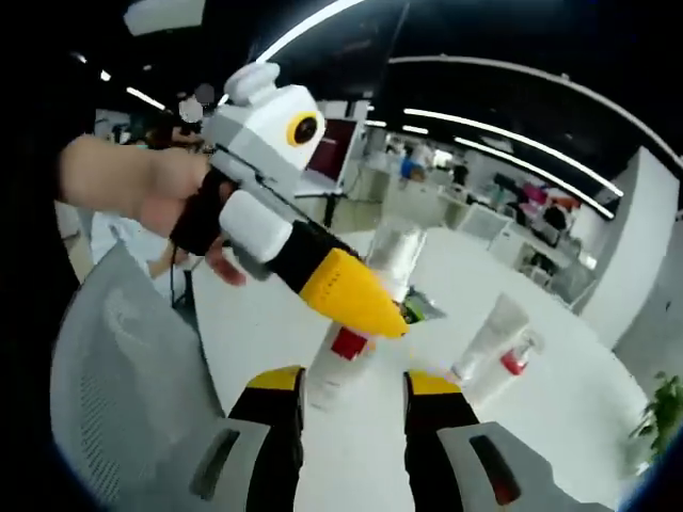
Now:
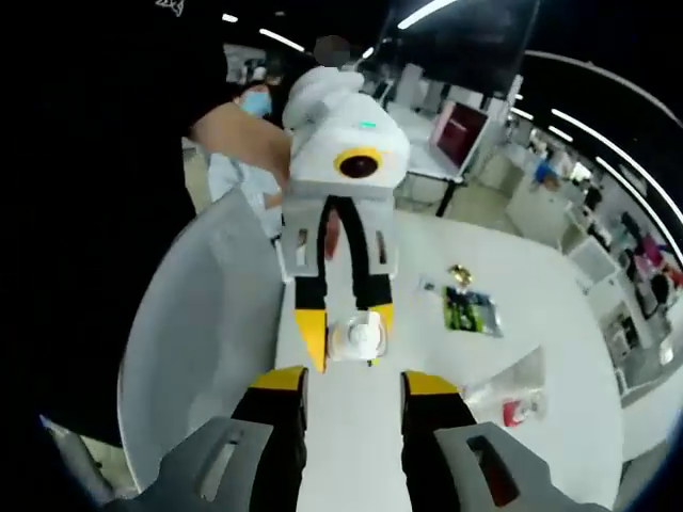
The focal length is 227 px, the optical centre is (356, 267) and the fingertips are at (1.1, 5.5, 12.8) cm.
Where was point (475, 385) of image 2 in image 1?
[462, 362]
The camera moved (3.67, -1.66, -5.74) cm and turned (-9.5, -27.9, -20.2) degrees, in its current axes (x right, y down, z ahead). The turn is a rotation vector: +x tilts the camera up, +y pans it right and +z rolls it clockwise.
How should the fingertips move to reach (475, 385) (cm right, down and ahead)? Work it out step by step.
Same point in image 1: (462, 362)
Lens distortion: too large to triangulate
Depth ≈ 24.3 cm
Right of the camera ≈ 16.0 cm
Down from the camera ≈ 15.9 cm
Offset = (right, down, depth) - fingertips = (16.0, 15.9, 24.3) - (1.1, 5.5, 12.8) = (14.9, 10.4, 11.5) cm
Would the fingertips close on that exact spot? no
